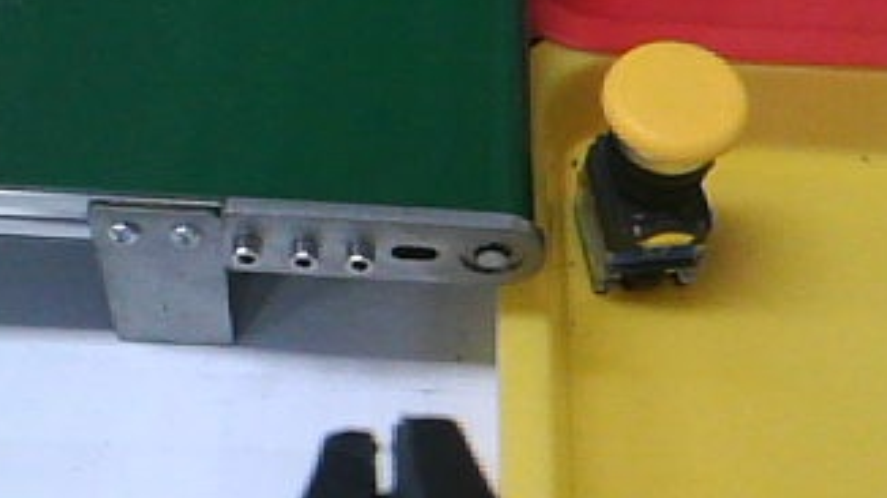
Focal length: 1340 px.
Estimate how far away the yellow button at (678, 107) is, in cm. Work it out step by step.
True size ≈ 3.6 cm
Edge pixels: (635, 49), (715, 156)
Size in pixels = √((715 − 635)² + (156 − 49)²) = 134 px
Distance = focal length × true size / size in pixels = 1340 × 3.6 / 134 = 36.0 cm
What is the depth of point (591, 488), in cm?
35.9
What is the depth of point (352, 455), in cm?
11.0
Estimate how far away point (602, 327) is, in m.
0.389
